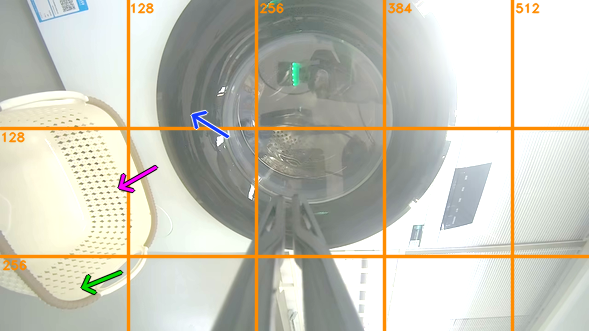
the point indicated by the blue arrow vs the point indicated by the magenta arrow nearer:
the point indicated by the blue arrow
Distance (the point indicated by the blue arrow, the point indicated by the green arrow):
32.3 centimeters
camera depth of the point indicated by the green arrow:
33.2 centimeters
